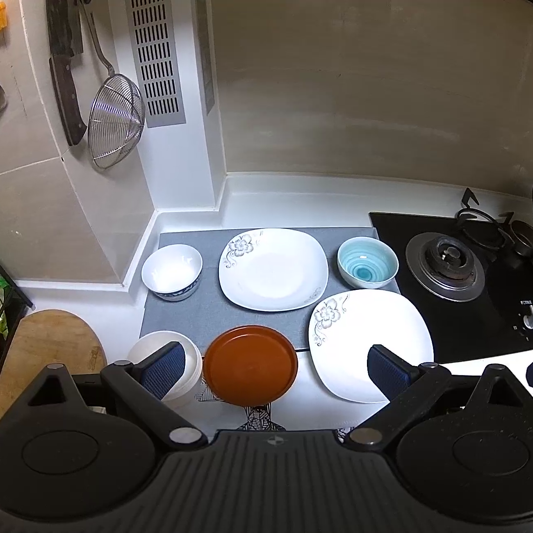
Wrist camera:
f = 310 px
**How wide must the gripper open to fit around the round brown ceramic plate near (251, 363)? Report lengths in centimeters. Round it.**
Around 15cm, I'd say.

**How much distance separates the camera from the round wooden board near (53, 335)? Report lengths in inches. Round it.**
It's about 19in away.

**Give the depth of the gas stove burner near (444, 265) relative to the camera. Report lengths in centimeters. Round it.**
Depth: 57cm.

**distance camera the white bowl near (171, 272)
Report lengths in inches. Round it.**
21in, roughly.

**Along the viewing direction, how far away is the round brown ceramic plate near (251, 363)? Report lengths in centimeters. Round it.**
It's about 48cm away.

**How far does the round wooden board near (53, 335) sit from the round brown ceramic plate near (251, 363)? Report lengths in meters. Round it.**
They're about 0.40m apart.

